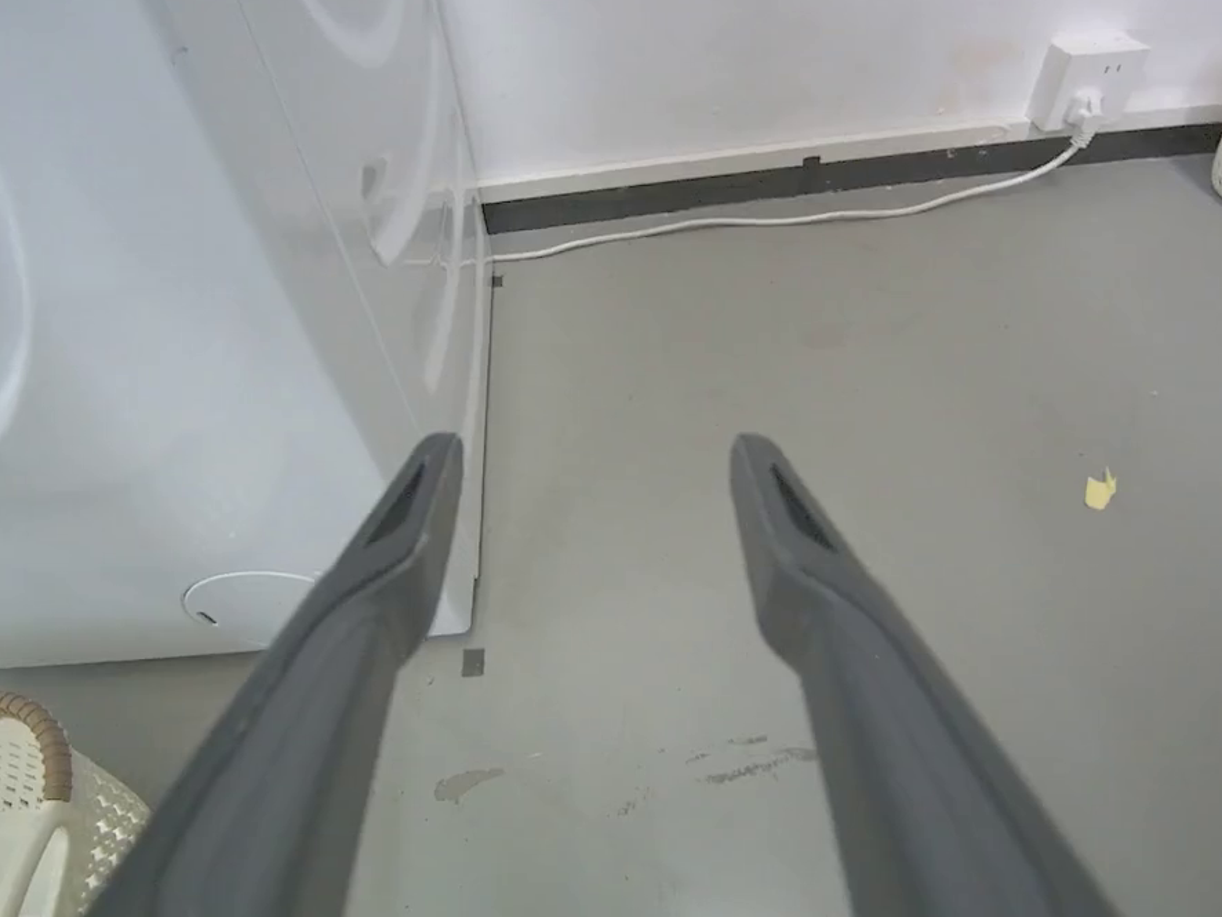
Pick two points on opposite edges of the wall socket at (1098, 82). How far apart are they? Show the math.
Physical span ≈ 11.3 cm
Edge pixels: (1037, 82), (1141, 82)
Span in pixels = 1141 − 1037 = 104 px
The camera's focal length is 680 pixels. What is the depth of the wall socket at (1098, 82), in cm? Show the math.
Distance from the camera = focal length × physical span ÷ span in pixels = 680 × 11.3 ÷ 104 = 73.9 cm
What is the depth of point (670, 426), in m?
0.619
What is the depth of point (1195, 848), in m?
0.370
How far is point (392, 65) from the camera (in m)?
0.423
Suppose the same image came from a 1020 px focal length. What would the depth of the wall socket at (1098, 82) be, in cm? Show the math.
Distance from the camera = focal length × physical span ÷ span in pixels = 1020 × 11.3 ÷ 104 = 110.8 cm
